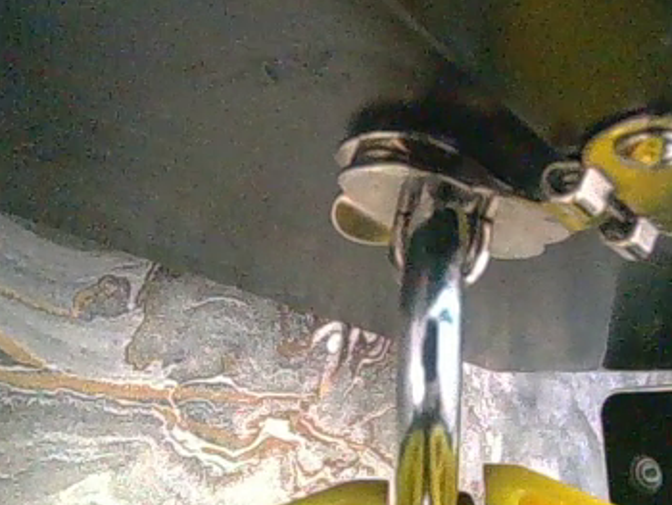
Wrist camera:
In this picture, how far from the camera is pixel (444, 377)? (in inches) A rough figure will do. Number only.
3
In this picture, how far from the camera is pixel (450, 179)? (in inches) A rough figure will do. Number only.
3
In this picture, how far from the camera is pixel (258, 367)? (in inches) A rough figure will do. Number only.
6
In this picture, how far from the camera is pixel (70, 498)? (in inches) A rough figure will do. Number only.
5
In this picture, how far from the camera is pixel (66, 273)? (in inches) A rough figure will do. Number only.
5
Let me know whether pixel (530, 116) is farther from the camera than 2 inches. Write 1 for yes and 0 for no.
1
